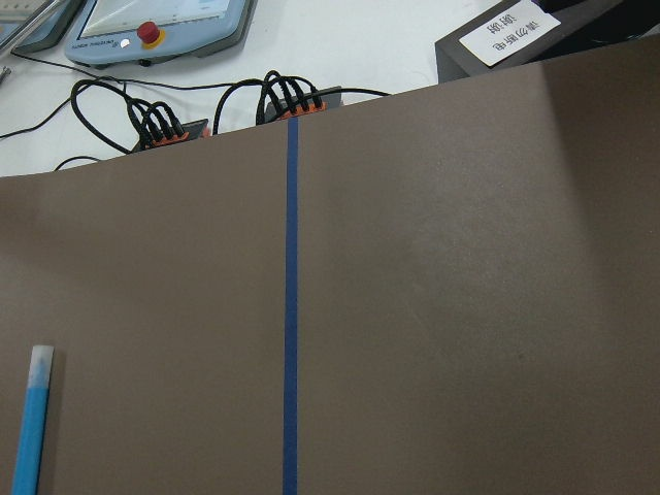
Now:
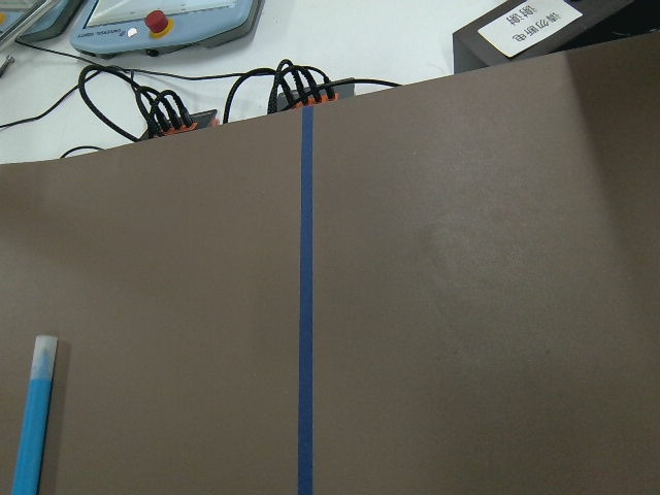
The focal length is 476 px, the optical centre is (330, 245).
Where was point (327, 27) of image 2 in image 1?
[315, 35]
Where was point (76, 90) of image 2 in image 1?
[69, 103]
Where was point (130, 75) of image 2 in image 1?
[123, 87]
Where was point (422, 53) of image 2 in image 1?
[408, 60]
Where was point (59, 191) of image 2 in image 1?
[54, 203]
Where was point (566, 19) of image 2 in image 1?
[545, 27]
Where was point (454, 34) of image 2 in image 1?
[436, 43]
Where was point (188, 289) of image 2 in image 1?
[178, 298]
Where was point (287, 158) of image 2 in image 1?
[273, 169]
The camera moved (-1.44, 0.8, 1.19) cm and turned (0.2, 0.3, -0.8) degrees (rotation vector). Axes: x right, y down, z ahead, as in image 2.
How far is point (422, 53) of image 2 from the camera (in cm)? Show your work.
Match in image 1: (408, 60)
Lens distortion: small
With the camera's turn undone = (408, 60) rotated by (-0.2, -0.3, 0.8) degrees = (408, 63)
Parallax in x = 408 - 422 = -14 px
Pixels from centre = 408 - 330 = 78 px
Depth = (focal length * move right - pixels from centre * move ahead) / parallax = (476 * (-1.44) - 78 * 1.19) / (-14) = (-685.44 - 92.82) / (-14) = -778.26 / (-14) = 55.6 cm
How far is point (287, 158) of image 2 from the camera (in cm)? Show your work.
Match in image 1: (273, 169)
Lens distortion: small
With the camera's turn undone = (273, 169) rotated by (-0.2, -0.3, 0.8) degrees = (272, 170)
Parallax in x = 272 - 287 = -15 px
Pixels from centre = 272 - 330 = -58 px
Depth = (focal length * move right - pixels from centre * move ahead) / parallax = (476 * (-1.44) - (-58) * 1.19) / (-15) = (-685.44 - (-69.02)) / (-15) = -616.42 / (-15) = 41.1 cm
